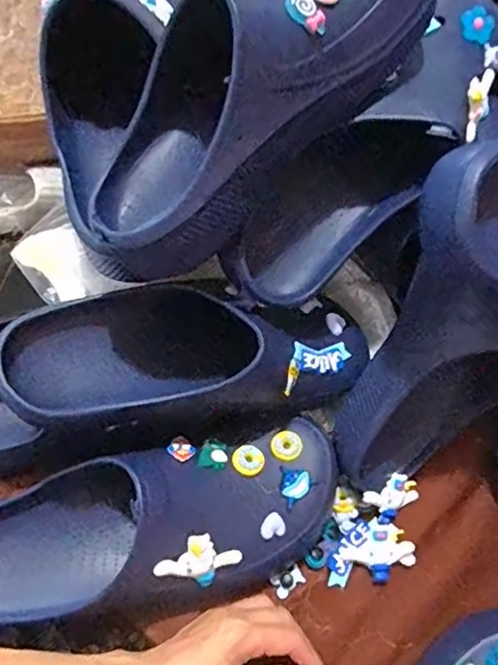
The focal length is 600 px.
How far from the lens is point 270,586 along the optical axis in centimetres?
46.9

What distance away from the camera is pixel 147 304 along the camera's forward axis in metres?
0.45

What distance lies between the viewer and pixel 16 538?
0.46 meters

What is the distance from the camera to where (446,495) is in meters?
0.51

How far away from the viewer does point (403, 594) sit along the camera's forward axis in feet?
1.57

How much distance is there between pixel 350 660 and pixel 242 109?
0.41 m

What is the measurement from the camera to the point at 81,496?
476 millimetres

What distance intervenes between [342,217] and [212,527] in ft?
0.81

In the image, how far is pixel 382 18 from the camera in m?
0.37

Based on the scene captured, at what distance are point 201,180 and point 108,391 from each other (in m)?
0.17

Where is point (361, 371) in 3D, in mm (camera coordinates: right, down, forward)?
(91, 32, 482)

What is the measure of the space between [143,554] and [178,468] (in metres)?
0.06

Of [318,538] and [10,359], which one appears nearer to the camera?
[10,359]

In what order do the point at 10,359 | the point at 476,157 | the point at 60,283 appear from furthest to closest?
the point at 60,283 > the point at 10,359 > the point at 476,157

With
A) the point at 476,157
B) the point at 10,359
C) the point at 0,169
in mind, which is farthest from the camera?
the point at 0,169

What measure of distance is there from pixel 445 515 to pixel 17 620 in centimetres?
35.0

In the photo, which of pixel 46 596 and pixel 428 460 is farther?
pixel 428 460

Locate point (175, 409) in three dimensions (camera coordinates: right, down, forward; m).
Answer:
(-0.058, 0.062, 0.474)

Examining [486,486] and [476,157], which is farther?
[486,486]

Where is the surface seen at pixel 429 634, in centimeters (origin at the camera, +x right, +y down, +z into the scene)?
(14.5, 24.4, 46.6)

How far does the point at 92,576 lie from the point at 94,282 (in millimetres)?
225

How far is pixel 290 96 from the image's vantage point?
1.163 feet

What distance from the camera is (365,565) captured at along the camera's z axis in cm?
47.7
